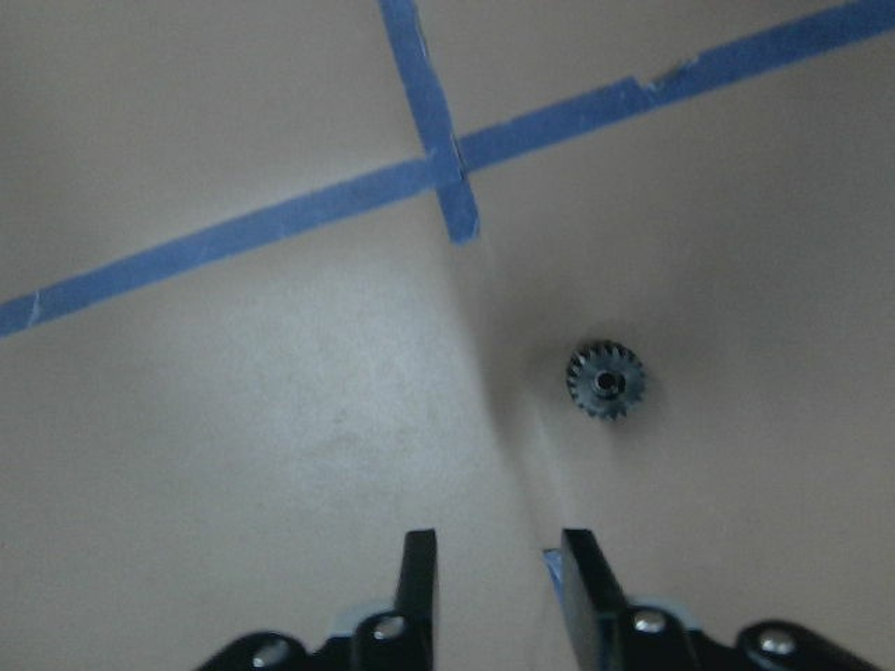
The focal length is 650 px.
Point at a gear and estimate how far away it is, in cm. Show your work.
Location: (604, 373)
Edges: (567, 380), (645, 380)
Apparent size = 645 - 567 = 78 px
True size ≈ 2.2 cm
Distance = focal length * true size / apparent size = 650 * 2.2 / 78 = 18.3 cm
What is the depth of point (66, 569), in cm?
23.2
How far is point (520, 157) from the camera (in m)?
0.181
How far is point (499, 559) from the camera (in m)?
0.212
